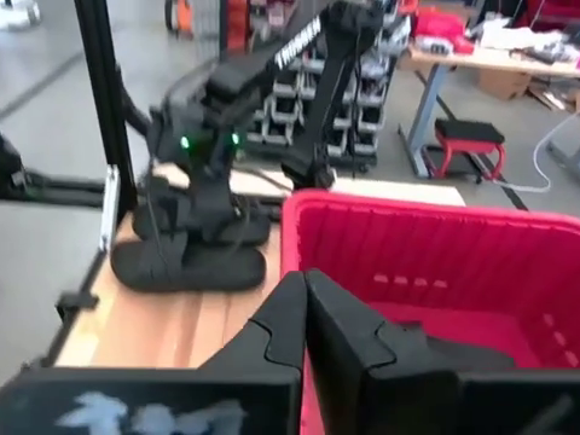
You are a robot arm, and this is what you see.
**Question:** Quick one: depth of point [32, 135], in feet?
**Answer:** ~8.2 feet.

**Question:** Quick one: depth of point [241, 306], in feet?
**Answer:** ~2.1 feet.

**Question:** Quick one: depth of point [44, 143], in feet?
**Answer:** ~8.0 feet.

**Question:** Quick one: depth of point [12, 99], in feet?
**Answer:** ~9.3 feet.

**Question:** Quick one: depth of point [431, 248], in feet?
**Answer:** ~1.9 feet.

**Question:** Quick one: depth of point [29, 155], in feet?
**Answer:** ~7.6 feet.

